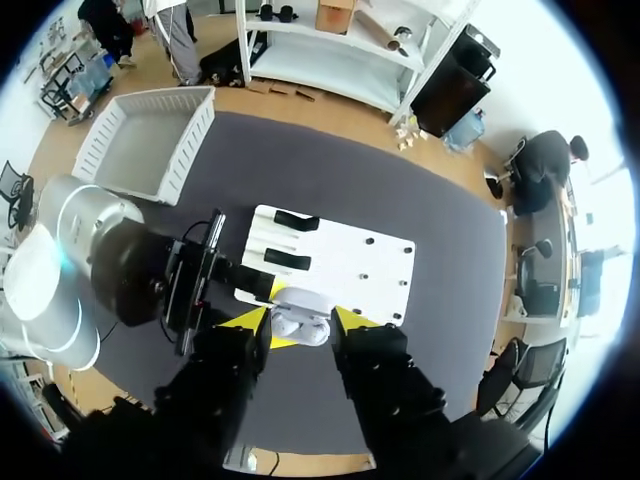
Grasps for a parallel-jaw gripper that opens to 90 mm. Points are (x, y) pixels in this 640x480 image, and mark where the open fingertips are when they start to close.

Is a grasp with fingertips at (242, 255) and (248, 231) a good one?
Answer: No

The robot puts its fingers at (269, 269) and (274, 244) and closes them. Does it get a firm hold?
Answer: Yes

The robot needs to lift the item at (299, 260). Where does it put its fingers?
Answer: [[283, 273], [289, 247]]

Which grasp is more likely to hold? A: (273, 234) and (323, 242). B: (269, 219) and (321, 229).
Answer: B

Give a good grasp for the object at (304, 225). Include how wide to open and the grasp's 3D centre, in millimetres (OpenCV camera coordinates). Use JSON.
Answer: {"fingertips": [[294, 233], [299, 213]], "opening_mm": 34, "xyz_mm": [-17, -16, 337]}

